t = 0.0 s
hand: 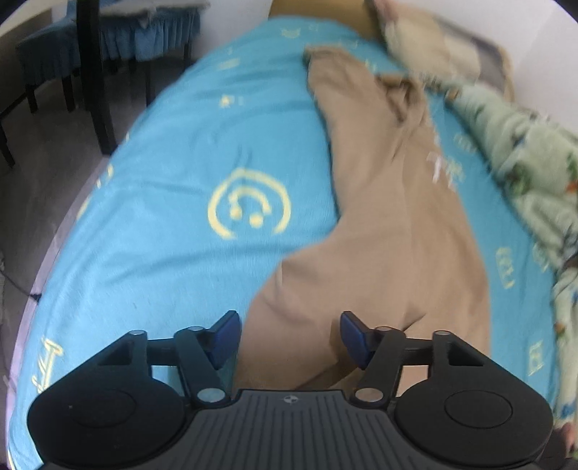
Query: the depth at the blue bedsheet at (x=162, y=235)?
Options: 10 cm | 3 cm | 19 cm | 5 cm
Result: 19 cm
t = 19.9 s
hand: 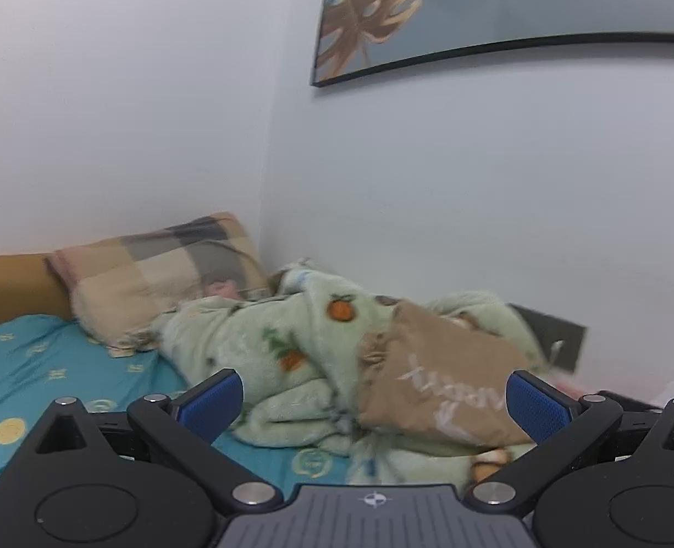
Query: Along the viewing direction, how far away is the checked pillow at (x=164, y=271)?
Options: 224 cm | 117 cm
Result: 117 cm
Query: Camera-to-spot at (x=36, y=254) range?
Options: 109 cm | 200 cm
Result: 109 cm
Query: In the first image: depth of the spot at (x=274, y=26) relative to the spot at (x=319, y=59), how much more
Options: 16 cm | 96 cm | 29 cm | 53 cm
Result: 16 cm
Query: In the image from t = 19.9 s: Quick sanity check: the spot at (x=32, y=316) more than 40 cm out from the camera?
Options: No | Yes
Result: Yes
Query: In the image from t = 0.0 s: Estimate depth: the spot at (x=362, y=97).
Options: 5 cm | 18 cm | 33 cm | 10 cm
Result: 33 cm
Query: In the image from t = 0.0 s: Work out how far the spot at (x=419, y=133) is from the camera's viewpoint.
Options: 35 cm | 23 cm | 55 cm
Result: 35 cm
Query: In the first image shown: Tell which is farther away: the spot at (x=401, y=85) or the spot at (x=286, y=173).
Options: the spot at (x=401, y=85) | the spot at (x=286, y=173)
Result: the spot at (x=401, y=85)
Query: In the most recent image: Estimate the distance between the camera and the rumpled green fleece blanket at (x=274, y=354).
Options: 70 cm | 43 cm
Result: 70 cm
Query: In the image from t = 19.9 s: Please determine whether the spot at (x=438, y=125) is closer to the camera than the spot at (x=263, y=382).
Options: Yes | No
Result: No
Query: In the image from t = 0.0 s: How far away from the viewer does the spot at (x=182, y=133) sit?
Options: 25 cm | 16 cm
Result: 25 cm
